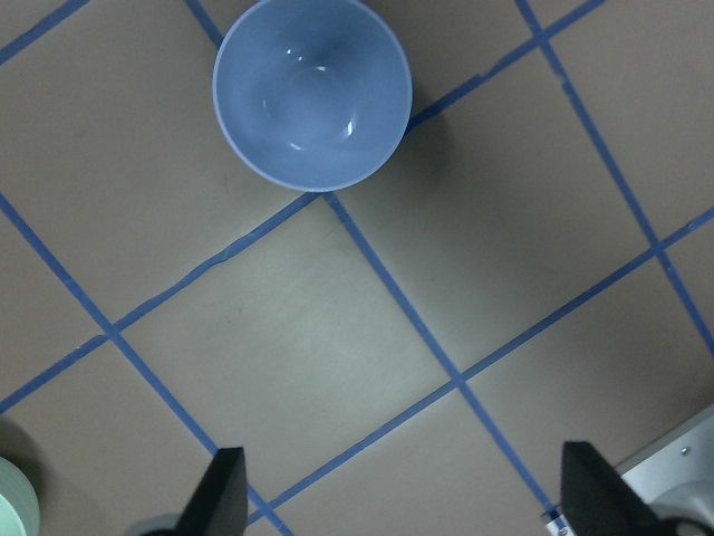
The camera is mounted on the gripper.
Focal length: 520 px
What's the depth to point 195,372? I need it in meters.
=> Maybe 0.496 m.
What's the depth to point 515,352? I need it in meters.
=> Maybe 0.524 m.
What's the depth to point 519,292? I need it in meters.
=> Maybe 0.513 m.
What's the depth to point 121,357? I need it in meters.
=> Maybe 0.485 m.
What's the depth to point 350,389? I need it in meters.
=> Maybe 0.517 m.
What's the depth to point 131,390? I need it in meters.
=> Maybe 0.492 m.
